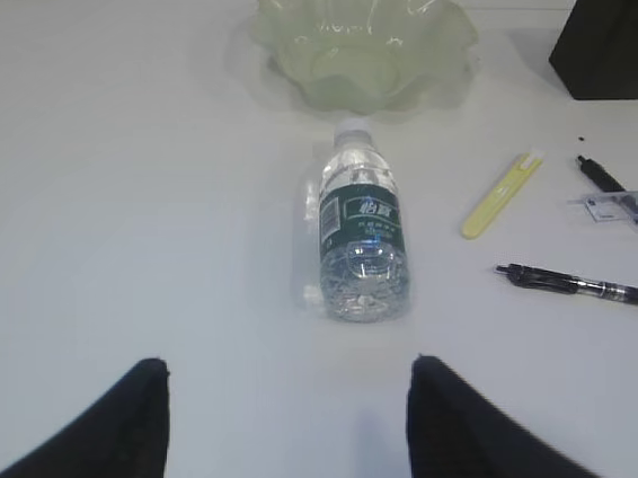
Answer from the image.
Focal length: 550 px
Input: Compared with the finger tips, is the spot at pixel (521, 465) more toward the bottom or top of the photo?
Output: bottom
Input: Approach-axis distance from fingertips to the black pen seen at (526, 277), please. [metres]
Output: 0.282 metres
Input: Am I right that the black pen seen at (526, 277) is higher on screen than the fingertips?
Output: yes
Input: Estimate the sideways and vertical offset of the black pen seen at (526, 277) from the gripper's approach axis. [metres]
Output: right by 0.182 metres; down by 0.095 metres
